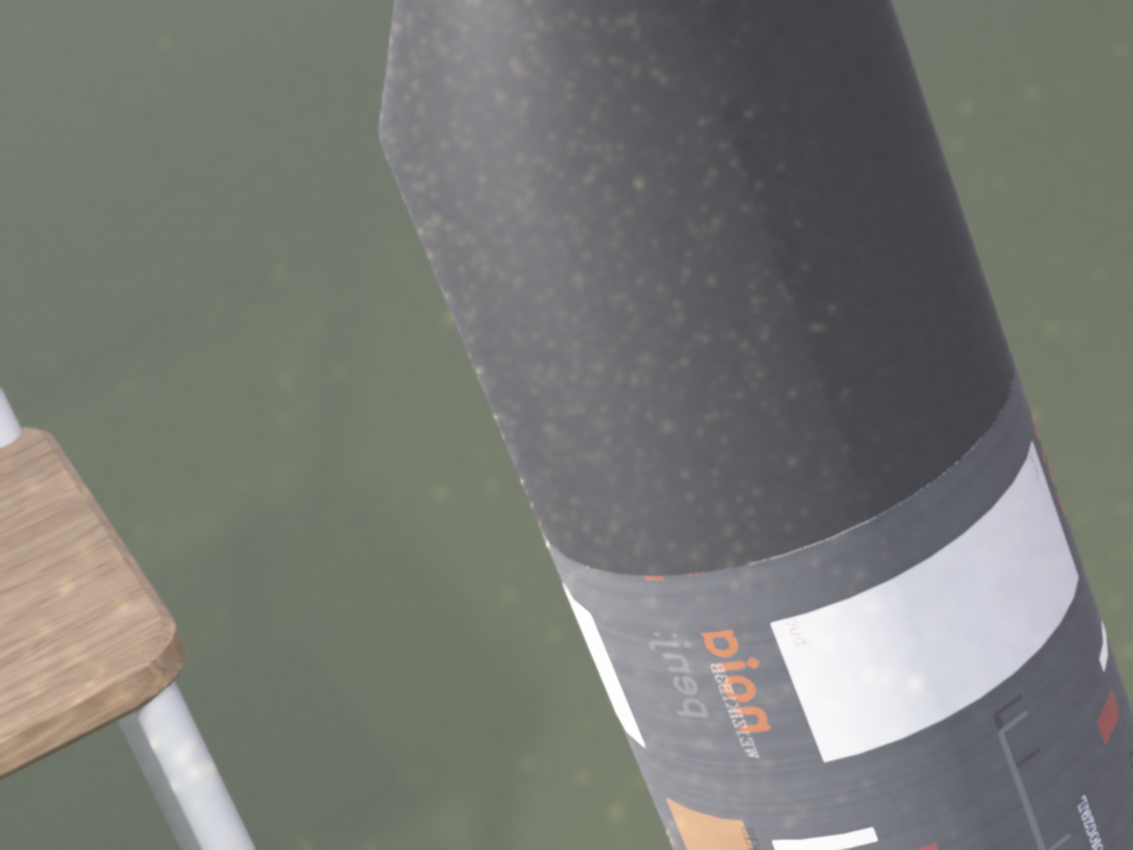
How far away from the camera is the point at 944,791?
0.593 meters

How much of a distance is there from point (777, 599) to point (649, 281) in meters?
0.062

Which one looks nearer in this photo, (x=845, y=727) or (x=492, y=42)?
(x=492, y=42)

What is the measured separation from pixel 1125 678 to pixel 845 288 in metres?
1.926

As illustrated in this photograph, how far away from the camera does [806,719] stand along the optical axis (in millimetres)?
585

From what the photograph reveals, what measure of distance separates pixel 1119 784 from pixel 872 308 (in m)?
0.112

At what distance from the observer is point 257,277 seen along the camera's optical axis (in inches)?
145.10

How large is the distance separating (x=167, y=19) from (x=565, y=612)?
78.46 inches

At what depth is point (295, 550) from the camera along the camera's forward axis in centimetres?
308.3

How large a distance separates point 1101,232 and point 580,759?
779mm

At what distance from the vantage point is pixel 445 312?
11.245ft

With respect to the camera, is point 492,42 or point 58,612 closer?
point 492,42

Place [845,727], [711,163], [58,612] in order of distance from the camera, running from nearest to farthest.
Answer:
[711,163], [845,727], [58,612]

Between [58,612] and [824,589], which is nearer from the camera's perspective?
[824,589]

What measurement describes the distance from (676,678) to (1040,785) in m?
0.067

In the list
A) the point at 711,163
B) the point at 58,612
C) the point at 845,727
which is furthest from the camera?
the point at 58,612

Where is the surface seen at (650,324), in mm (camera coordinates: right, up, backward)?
(13, 16, -552)

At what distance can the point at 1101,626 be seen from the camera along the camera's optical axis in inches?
24.52

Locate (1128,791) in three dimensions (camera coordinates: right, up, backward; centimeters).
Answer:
(10.1, -6.6, -62.0)

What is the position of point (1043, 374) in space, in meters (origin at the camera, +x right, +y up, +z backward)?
(0.396, 0.042, -2.874)

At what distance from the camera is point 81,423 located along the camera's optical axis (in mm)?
3507

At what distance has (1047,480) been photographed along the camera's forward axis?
1.981ft

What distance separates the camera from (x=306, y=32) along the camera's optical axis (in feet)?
14.261
